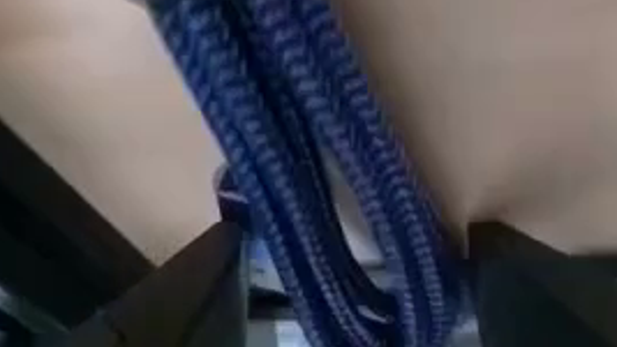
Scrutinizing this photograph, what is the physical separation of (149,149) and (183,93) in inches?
0.55

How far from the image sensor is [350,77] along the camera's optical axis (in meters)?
0.078

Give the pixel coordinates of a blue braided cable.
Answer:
[250, 8]

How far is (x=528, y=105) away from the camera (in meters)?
0.083

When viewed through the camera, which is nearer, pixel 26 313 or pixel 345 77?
pixel 345 77

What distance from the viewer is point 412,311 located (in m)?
0.104

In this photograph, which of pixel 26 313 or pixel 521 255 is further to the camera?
pixel 26 313

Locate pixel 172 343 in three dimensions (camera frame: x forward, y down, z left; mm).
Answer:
(70, 16, 13)

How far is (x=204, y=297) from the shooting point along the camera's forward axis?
0.080 metres

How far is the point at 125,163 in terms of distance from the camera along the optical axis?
0.099 metres

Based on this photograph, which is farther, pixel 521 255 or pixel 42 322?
pixel 42 322

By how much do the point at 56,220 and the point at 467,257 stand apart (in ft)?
0.197

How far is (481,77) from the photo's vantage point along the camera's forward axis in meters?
0.081

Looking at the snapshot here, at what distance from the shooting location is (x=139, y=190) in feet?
0.342

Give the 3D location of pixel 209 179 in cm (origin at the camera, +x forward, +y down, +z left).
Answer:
(10.0, 0.1, 1.3)

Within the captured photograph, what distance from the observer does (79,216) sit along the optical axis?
0.360ft

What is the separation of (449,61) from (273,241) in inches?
1.29
